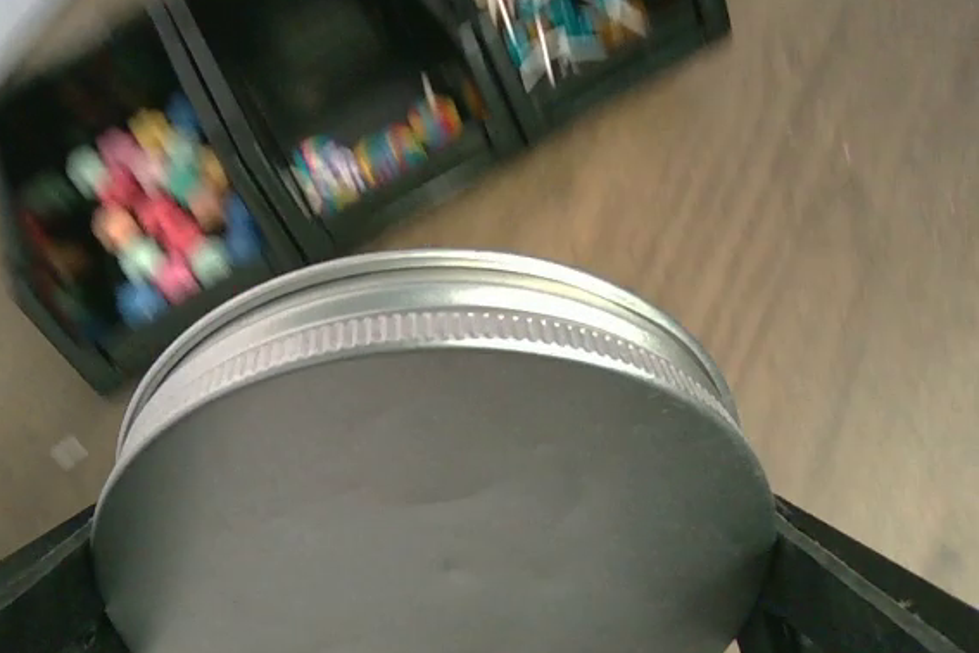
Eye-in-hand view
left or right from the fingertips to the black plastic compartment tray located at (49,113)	left
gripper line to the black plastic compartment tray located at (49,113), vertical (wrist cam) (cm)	0.3 up
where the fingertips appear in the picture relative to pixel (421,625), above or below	above
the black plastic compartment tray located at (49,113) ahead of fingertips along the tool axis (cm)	31.8
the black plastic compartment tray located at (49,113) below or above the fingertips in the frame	above
